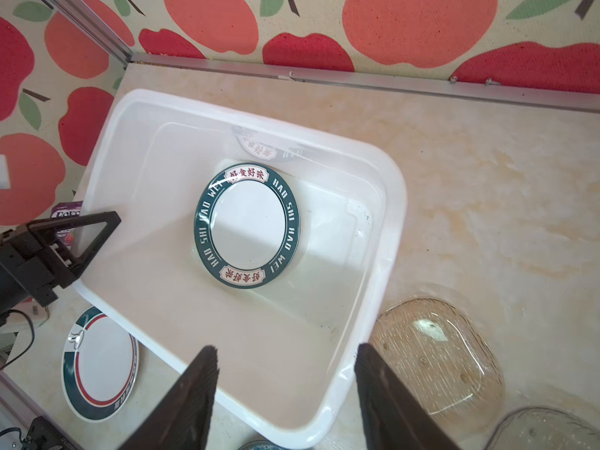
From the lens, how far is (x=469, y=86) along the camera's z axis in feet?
1.298

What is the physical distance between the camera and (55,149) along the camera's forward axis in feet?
1.778

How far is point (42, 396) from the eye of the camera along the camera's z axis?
0.475 m

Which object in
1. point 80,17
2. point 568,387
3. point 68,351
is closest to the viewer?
point 568,387

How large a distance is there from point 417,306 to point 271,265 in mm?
205

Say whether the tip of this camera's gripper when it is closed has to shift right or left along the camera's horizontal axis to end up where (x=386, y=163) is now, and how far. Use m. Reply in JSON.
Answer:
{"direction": "right", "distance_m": 0.075}

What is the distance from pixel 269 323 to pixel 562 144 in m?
0.444

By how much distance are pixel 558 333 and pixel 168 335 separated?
441 millimetres

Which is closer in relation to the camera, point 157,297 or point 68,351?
point 157,297

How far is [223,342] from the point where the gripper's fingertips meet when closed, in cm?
22.7

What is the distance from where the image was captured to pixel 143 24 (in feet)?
1.650

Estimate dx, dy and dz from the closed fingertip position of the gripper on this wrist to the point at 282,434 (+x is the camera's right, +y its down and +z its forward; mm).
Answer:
(-8, 110, 112)

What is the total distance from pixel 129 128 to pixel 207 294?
0.757 feet

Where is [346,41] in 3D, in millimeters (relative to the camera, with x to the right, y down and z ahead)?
(73, -278, 401)

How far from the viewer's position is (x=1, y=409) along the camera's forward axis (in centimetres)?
49.4

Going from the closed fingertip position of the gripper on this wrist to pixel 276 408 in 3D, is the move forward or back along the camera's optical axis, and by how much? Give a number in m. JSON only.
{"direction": "forward", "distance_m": 0.137}

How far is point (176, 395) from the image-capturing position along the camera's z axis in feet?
0.228

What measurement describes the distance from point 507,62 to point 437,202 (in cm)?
20.5

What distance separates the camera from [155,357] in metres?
0.431

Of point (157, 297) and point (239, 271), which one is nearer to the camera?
point (157, 297)

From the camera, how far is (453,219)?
357 millimetres

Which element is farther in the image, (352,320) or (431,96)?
(431,96)

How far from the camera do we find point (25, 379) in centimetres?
49.2

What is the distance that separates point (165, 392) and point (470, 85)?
671mm

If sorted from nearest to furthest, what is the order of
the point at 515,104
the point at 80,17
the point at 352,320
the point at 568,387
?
the point at 352,320, the point at 568,387, the point at 515,104, the point at 80,17

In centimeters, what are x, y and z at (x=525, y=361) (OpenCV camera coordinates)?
(26.1, 14.8, 31.5)

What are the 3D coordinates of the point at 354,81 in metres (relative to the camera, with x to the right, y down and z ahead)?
(0.094, -0.234, 0.437)
